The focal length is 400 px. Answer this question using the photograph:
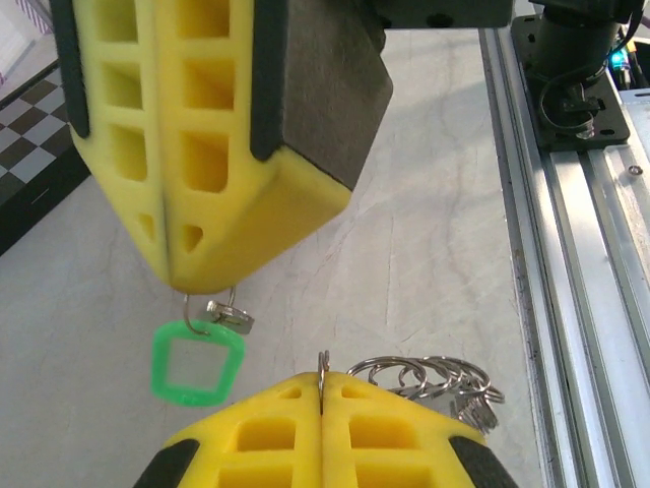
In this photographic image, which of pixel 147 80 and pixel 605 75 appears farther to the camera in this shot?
pixel 605 75

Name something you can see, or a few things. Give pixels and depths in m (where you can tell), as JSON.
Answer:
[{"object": "keyring", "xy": [432, 374]}, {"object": "mint green key", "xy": [198, 363]}, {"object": "metal rail", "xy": [579, 254], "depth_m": 0.294}]

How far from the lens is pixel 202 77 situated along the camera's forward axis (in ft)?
0.218

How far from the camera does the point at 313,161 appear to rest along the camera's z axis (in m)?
0.068

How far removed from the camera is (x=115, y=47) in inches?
2.70

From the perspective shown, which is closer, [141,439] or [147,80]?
[147,80]

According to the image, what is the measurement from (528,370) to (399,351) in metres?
0.084

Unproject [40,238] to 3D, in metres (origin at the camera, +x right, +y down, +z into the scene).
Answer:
(-0.295, -0.007, 0.417)

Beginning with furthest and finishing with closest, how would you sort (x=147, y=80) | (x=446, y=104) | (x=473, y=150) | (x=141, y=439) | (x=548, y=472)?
(x=446, y=104) > (x=473, y=150) > (x=141, y=439) > (x=548, y=472) > (x=147, y=80)

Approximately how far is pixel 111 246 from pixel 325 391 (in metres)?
0.375

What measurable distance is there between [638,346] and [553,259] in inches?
2.94

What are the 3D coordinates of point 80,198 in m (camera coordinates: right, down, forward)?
(-0.264, -0.052, 0.439)

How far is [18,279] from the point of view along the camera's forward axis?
393 millimetres

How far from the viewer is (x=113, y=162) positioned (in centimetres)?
7.6

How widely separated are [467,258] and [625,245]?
0.366 ft

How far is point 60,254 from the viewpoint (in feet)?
1.311

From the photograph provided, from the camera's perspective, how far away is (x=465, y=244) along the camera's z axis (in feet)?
1.040

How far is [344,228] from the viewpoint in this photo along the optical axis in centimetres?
34.8
